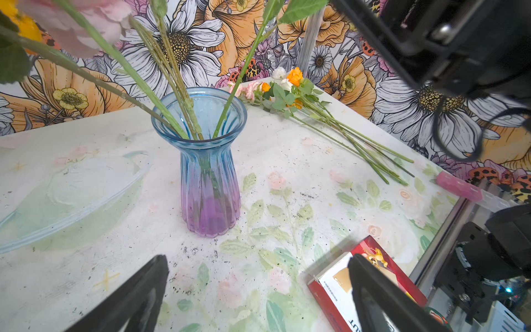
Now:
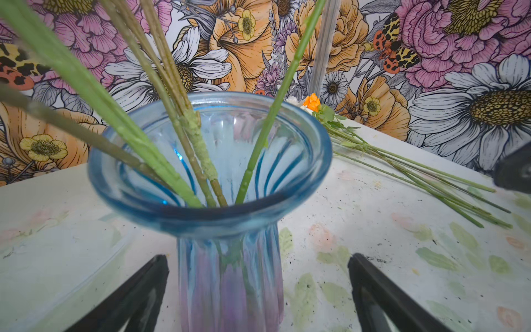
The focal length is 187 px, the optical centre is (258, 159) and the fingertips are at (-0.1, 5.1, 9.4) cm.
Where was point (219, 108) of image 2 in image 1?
[202, 96]
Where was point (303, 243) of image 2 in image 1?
[262, 182]
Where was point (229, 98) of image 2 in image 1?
[208, 91]
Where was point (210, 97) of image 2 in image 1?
[198, 90]
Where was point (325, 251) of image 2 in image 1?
[276, 189]
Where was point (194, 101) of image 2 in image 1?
[191, 93]
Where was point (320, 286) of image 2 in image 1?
[267, 206]
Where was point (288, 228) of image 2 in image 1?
[254, 173]
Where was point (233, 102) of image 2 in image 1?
[210, 94]
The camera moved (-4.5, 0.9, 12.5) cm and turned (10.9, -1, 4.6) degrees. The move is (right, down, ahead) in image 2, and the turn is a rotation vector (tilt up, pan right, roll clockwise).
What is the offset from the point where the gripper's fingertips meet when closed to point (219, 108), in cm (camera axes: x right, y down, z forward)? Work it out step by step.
Same point in image 1: (202, 96)
Lens distortion: small, but non-square pixels can throw off triangulation
Depth by eye: about 12.7 cm
Right of the camera: about -2.7 cm
Down from the camera: about -3.3 cm
From the fingertips = (right, down, depth) - fingertips = (-2.7, -3.3, 12.7) - (-0.1, 5.1, 9.4) = (-2.6, -8.4, 3.3) cm
If I closed now, would that point be between the fingertips? no
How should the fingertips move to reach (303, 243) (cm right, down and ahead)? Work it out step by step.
Same point in image 1: (262, 182)
Lens distortion: small
Without the rotation = (262, 182) rotated by (-10.9, 1, -4.6) degrees = (269, 219)
Parallax in x = 269 - 303 = -34 px
Pixels from centre = 269 - 258 = 11 px
Depth = (focal length * move right - pixels from centre * move ahead) / parallax = (187 * (-4.5) - 11 * 12.5) / (-34) = (-841.5 - 137.5) / (-34) = -979 / (-34) = 28.8 cm
Right of the camera: about 6.9 cm
Down from the camera: about 12.0 cm
From the fingertips = (right, down, depth) - fingertips = (6.9, 12.0, 28.8) - (-0.1, 5.1, 9.4) = (7.0, 6.9, 19.4) cm
If I closed now, would that point be between the fingertips? no
